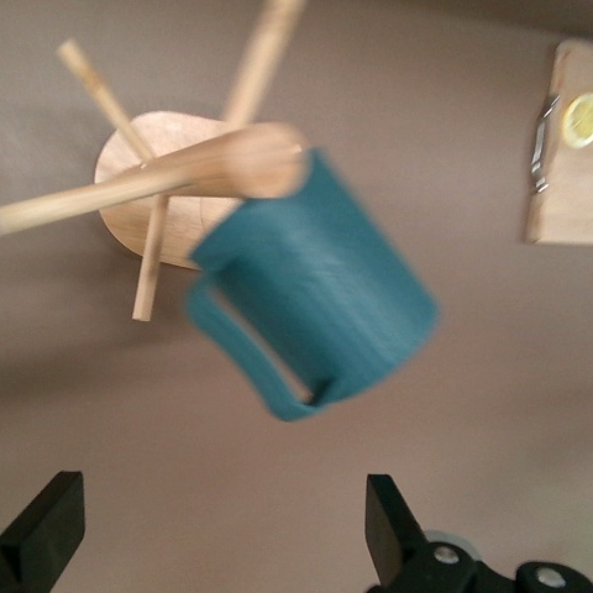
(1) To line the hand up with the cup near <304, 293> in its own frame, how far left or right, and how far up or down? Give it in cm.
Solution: The gripper should go 2.9 centimetres to the right and 6.3 centimetres up.
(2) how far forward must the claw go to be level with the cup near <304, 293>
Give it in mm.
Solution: Around 34 millimetres to go.
